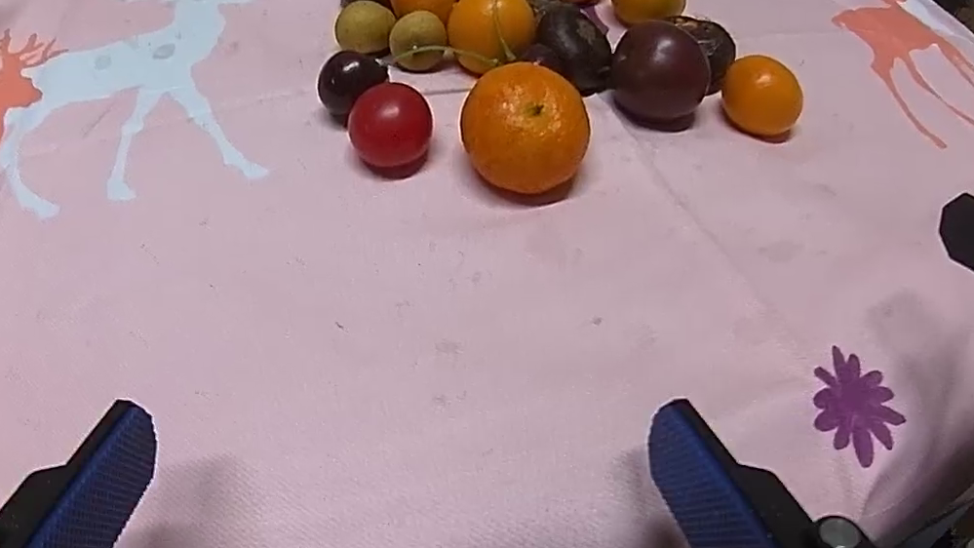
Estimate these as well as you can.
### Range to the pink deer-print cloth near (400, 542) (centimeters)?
The pink deer-print cloth near (400, 542) sits about 12.6 centimeters away.

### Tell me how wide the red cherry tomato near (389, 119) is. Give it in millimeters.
roughly 29 millimeters

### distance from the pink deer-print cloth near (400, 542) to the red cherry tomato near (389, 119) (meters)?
About 0.133 meters apart.

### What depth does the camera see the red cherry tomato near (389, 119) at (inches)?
I'd estimate 7.9 inches.

